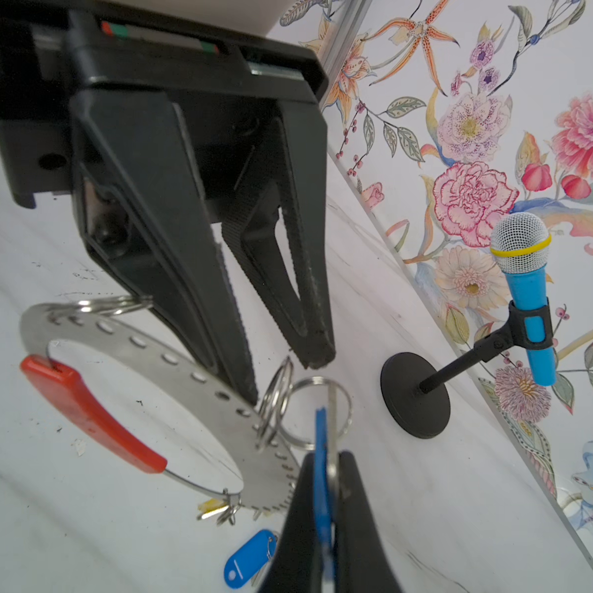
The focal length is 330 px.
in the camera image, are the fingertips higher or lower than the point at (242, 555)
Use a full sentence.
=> In the camera image, the fingertips appear higher than the point at (242, 555).
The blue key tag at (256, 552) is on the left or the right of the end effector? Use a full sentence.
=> The lateral correction needed for the blue key tag at (256, 552) is to the left.
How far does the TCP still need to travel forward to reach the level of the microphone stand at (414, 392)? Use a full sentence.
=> Looking down the gripper's axis, the fingertips are behind the microphone stand at (414, 392) by 28.9 centimeters.
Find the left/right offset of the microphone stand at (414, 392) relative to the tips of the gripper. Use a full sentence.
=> The TCP must translate sideways to align with the microphone stand at (414, 392), by 13.1 centimeters right.
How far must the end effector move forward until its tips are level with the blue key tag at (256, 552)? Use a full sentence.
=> Along the tool axis, the blue key tag at (256, 552) sits beyond the tool tip by 10.0 centimeters.
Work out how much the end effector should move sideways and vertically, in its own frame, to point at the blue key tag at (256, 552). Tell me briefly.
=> Move 5.9 centimeters left and 24.8 centimeters down.
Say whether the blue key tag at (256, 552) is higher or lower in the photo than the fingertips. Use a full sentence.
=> The blue key tag at (256, 552) is lower in the photo.
